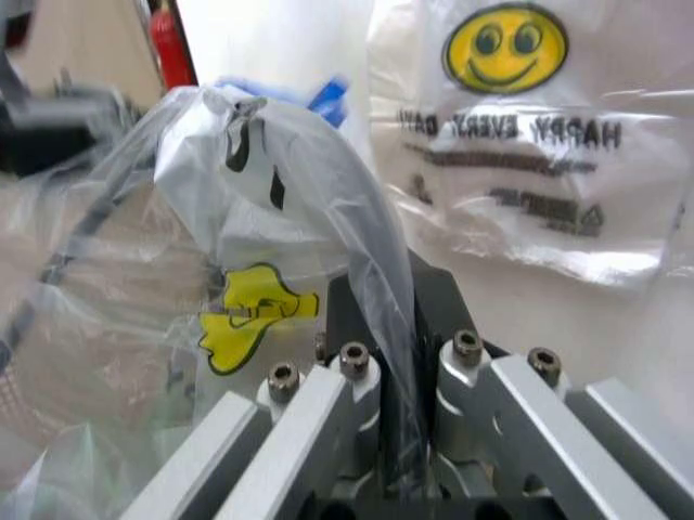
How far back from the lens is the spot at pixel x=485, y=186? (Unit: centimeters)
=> 39.8
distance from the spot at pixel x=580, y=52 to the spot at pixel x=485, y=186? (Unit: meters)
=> 0.125
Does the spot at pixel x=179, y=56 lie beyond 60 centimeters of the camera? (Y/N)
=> Y
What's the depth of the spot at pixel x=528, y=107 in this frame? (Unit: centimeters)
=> 35.5
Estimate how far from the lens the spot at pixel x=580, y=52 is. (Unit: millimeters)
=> 317
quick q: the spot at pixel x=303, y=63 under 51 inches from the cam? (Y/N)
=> Y
